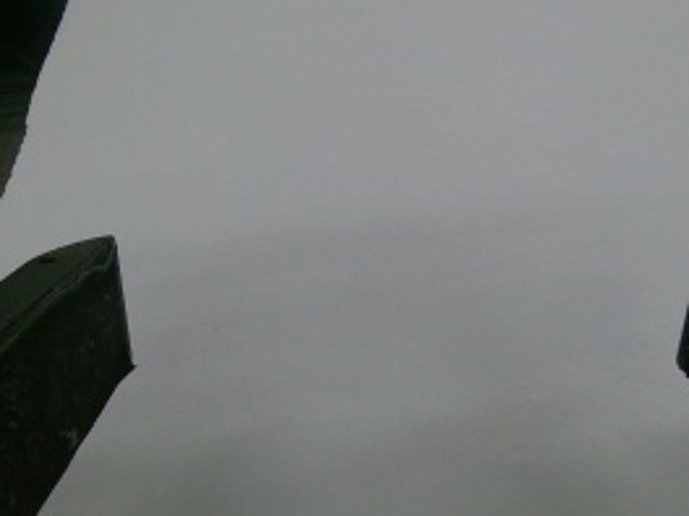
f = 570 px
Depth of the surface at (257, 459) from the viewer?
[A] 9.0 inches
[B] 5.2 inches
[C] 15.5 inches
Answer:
B
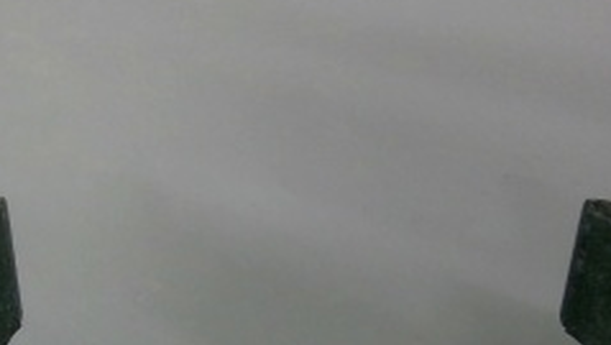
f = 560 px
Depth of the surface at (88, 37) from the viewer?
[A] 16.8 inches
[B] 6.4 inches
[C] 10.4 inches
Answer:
B
